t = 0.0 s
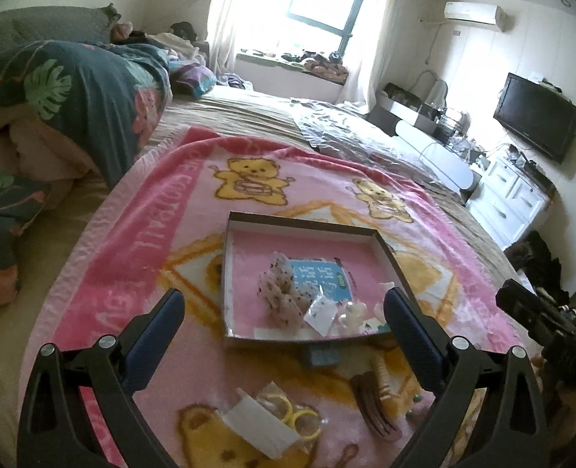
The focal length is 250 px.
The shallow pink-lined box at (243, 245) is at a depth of 40 cm.
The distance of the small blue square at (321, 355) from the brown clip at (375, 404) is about 10 cm.
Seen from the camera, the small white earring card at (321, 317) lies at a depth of 32 cm.
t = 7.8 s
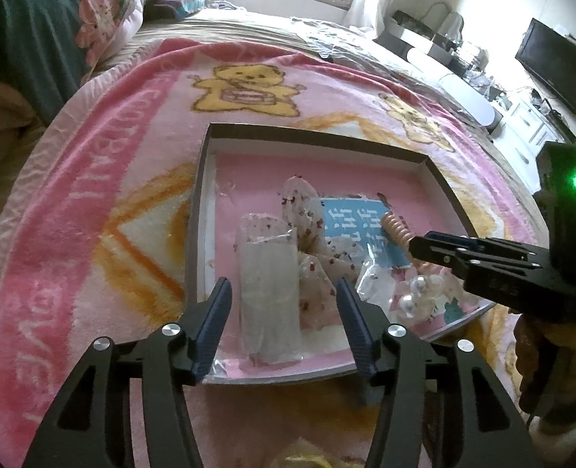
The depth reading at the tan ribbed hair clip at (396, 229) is 23 cm.
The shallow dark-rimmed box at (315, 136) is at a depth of 26 cm.
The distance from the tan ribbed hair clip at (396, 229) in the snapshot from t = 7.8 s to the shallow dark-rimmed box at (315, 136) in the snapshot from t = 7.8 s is 13 cm.
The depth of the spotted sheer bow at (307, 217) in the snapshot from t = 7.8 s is 19 cm.
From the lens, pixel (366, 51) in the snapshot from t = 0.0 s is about 218 cm away.
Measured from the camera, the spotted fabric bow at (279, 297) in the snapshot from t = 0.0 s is 31 cm away.
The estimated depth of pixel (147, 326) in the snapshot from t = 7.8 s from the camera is 14 cm.
